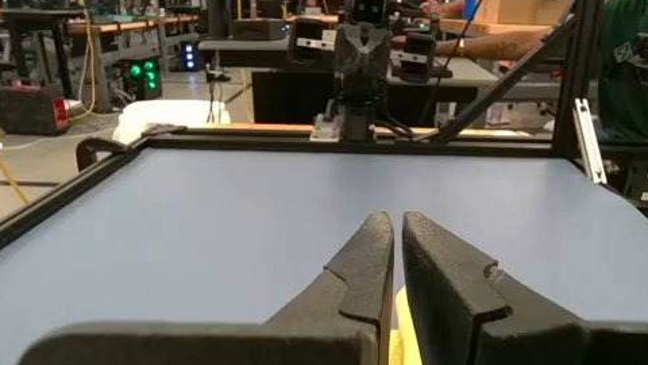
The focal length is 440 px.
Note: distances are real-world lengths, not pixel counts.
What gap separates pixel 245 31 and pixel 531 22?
1.317 metres

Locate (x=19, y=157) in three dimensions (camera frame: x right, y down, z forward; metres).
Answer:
(-2.261, -0.190, 3.409)

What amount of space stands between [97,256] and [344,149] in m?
0.413

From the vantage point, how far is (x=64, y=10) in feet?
12.462

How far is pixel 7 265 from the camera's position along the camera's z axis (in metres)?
0.471

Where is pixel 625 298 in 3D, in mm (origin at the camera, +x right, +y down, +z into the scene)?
(280, 108, 387)

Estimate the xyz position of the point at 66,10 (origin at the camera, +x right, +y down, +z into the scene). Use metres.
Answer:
(-2.169, -1.460, 3.789)

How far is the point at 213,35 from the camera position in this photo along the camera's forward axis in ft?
3.986

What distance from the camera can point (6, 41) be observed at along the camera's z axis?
401.3 centimetres

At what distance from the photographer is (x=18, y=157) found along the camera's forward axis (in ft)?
11.186

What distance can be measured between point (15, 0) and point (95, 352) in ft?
15.816

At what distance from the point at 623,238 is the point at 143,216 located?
1.902ft

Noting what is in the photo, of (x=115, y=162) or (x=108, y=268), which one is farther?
(x=115, y=162)

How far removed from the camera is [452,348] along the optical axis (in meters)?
0.074

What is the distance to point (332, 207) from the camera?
57.9 cm

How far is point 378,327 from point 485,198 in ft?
1.879

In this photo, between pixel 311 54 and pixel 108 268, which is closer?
pixel 108 268

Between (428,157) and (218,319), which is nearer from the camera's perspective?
(218,319)

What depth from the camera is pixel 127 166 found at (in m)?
0.736

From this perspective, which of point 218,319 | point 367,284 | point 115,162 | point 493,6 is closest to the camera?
point 367,284

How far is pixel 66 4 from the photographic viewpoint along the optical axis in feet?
13.180

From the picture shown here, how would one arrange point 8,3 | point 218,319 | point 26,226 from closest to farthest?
point 218,319
point 26,226
point 8,3

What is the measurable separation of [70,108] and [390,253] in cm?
476.3
